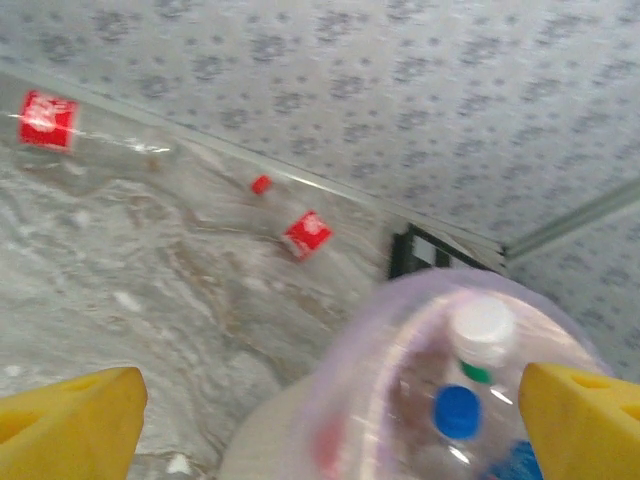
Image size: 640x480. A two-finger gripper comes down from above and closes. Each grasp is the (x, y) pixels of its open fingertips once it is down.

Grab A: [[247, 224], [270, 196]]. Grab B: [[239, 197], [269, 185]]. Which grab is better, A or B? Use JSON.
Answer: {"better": "B", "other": "slips"}

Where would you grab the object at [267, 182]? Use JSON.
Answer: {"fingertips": [[247, 182], [265, 202]]}

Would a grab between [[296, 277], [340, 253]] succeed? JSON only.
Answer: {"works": false, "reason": "misses"}

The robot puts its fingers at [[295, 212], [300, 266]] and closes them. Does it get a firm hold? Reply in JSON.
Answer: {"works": true}

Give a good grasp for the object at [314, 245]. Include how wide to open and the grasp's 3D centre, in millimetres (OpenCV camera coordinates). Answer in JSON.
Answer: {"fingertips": [[288, 220], [319, 255]], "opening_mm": 66, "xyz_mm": [-30, -3, 552]}

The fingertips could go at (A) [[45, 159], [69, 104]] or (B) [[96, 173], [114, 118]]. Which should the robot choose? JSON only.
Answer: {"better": "A", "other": "misses"}

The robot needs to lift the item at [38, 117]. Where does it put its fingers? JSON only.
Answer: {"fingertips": [[12, 119], [90, 138]]}

